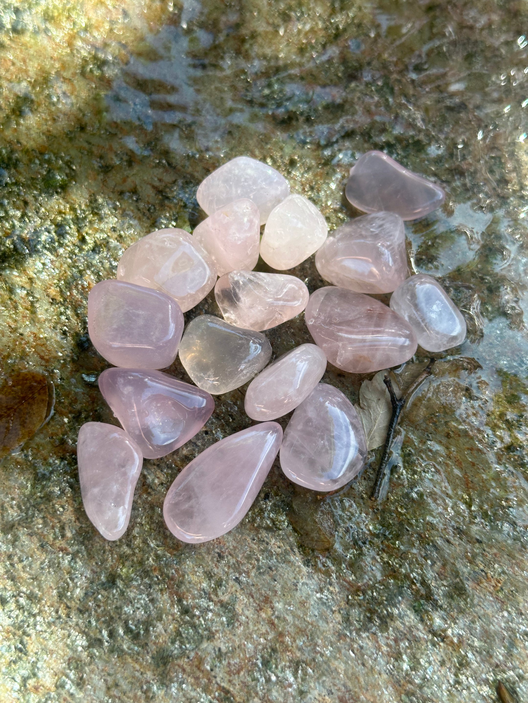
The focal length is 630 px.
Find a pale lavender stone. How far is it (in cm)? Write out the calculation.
Position in the image: (221, 484)
Opposite edges: (173, 533), (277, 425)
Size in the image = √((277 - 173)² + (533 - 425)²) = 150 px
Physical size ≈ 3.7 cm
Distance from the camera = focal length · physical size / size in the image = 630 · 3.7 / 150 = 15.5 cm
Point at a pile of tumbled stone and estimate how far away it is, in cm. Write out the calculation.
Position in the image: (246, 351)
Opposite edges: (89, 517), (418, 176)
Size in the image = √((418 - 89)² + (517 - 176)²) = 474 px
Physical size ≈ 12.4 cm
Distance from the camera = focal length · physical size / size in the image = 630 · 12.4 / 474 = 16.5 cm
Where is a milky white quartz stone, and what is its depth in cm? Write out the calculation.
Position in the image: (170, 266)
Opposite edges: (125, 252), (215, 280)
Size in the image = √((215 - 125)² + (280 - 252)²) = 94 px
Physical size ≈ 2.5 cm
Distance from the camera = focal length · physical size / size in the image = 630 · 2.5 / 94 = 16.8 cm
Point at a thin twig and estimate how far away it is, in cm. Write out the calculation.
Position in the image: (393, 427)
Opposite edges: (372, 498), (431, 358)
Size in the image = √((431 - 372)² + (498 - 358)²) = 152 px
Physical size ≈ 4.1 cm
Distance from the camera = focal length · physical size / size in the image = 630 · 4.1 / 152 = 17.0 cm
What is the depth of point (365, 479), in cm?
16.8
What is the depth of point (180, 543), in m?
0.15
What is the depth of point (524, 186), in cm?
18.7
